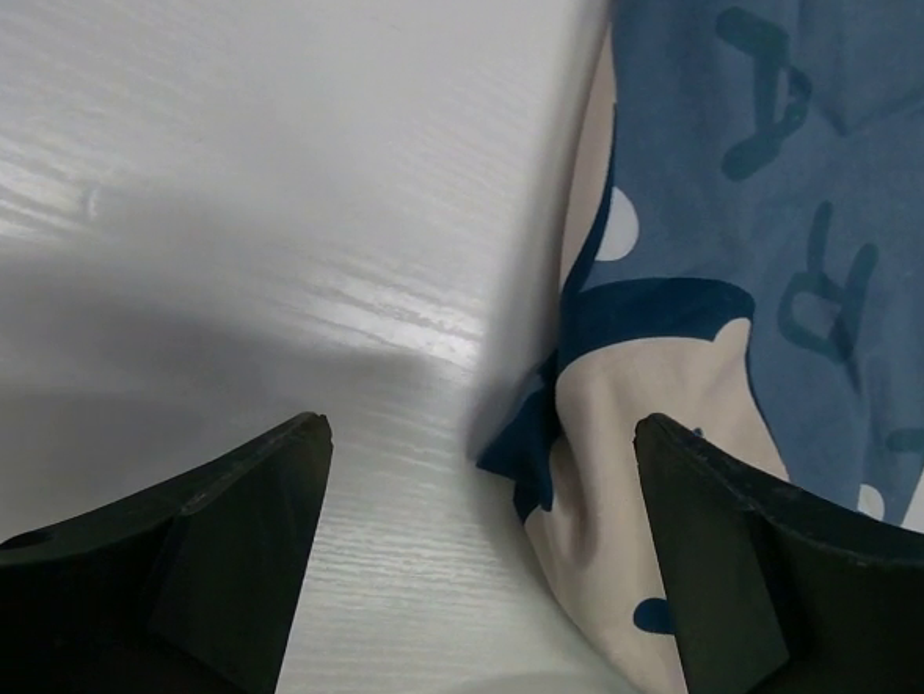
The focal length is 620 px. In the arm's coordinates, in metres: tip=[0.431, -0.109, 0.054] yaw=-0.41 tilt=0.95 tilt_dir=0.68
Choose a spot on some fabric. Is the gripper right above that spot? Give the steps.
Fabric: at (782, 250)
Spot straight below the gripper: (420, 404)
Error right in the picture ≈ 0.141 m
Error up in the picture ≈ 0.049 m
Picture right, in the arm's axes = (cos(yaw), sin(yaw)) = (cos(-0.41), sin(-0.41)) = (0.917, -0.399)
Picture up, in the arm's axes = (-sin(yaw), cos(yaw)) = (0.399, 0.917)
Move = error right · picture right + error up · picture up = 0.141 · (0.917, -0.399) + 0.049 · (0.399, 0.917) = (0.149, -0.011) m
New position = tip + move = (0.431, -0.109) + (0.149, -0.011) = (0.580, -0.120) m
Distance to move = √(0.149² + (-0.011)²) = 0.149 m
Lined up (within 0.02 m)? 0.149 ≥ 0.02, so no
